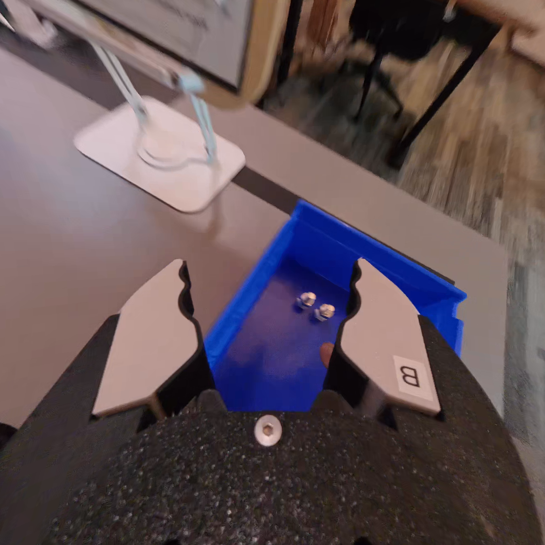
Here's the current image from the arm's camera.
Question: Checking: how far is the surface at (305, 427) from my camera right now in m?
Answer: Approximately 0.051 m.

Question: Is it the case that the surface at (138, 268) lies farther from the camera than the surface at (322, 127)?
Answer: No.

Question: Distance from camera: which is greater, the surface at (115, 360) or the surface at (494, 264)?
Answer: The surface at (494, 264).

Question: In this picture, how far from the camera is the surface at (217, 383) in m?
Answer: Approximately 0.263 m.

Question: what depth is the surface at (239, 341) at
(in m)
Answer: Approximately 0.286 m.

